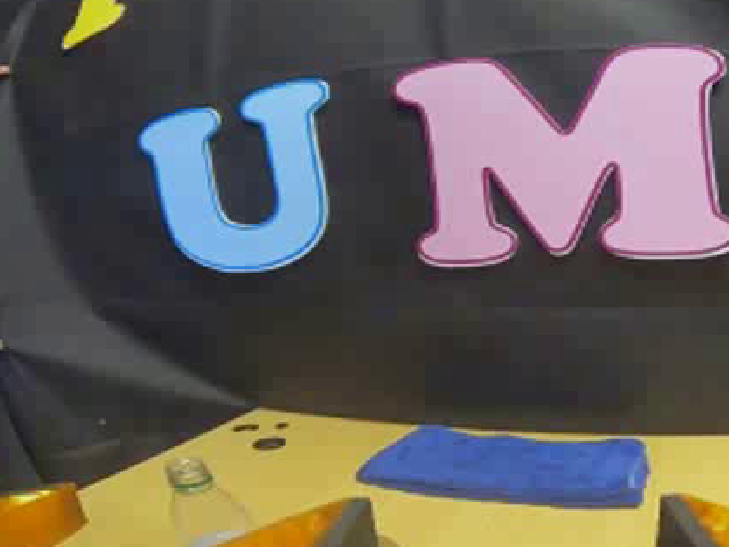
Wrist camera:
- Report the point-to-point distance between the point at (x=434, y=412) and the point at (x=245, y=504).
[1] 30.3 cm
[2] 13.8 cm
[3] 66.4 cm
- [1]
- Report the point-to-point distance between the point at (x=120, y=408) and the point at (x=302, y=367).
[1] 47.2 cm
[2] 22.3 cm
[3] 210.3 cm
[4] 99.6 cm
- [1]
- Report the point-to-point distance between the point at (x=243, y=40) and the point at (x=273, y=506).
[1] 72.7 cm
[2] 151.6 cm
- [1]
